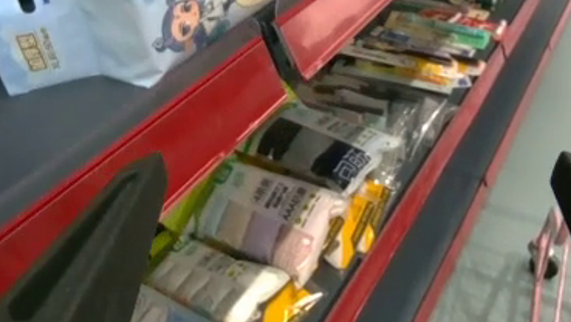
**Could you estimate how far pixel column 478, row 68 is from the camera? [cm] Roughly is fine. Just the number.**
99

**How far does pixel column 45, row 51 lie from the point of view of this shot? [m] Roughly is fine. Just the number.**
0.25

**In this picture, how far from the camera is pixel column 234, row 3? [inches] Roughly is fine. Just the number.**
10

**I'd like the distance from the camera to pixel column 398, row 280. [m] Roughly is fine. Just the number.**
1.06

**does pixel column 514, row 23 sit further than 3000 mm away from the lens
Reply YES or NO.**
NO

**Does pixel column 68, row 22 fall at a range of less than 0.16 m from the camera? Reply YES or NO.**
NO

